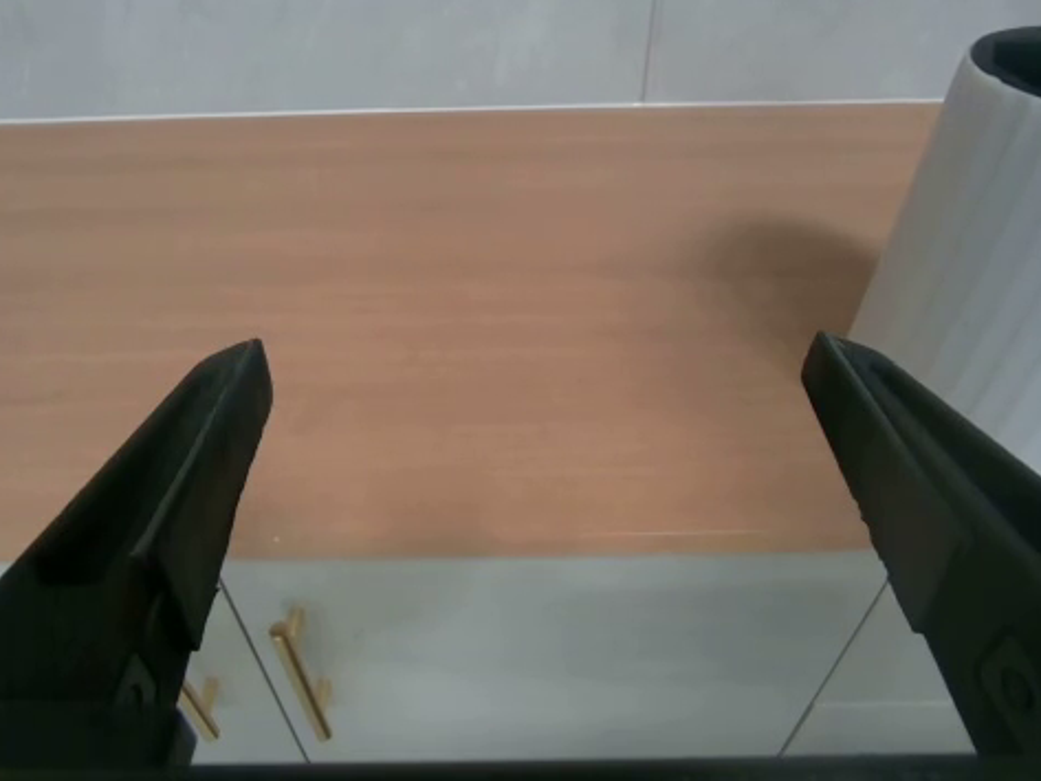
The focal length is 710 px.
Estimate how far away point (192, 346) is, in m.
0.488
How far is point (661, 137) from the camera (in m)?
0.763
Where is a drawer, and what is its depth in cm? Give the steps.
Position in the image: (498, 658)
Edge pixels: (261, 662), (836, 654)
Span in pixels = √((836 − 261)² + (662 − 654)²) = 575 px
Actual span ≈ 40.1 cm
Depth = focal length × actual span ÷ span in pixels = 710 × 40.1 ÷ 575 = 49.5 cm
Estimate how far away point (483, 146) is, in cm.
74.2
